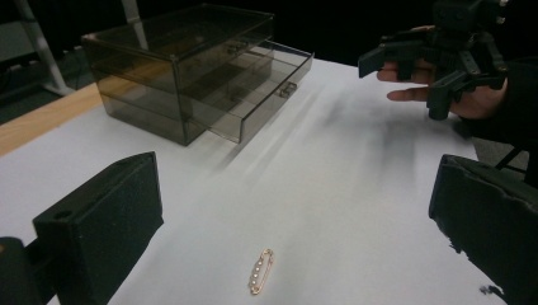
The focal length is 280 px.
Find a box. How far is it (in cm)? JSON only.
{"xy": [194, 74], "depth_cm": 29.9}
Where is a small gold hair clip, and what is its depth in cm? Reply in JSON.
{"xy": [265, 259], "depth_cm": 22.7}
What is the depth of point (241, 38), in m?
0.365
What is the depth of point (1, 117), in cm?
140.1
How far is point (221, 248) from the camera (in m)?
0.233
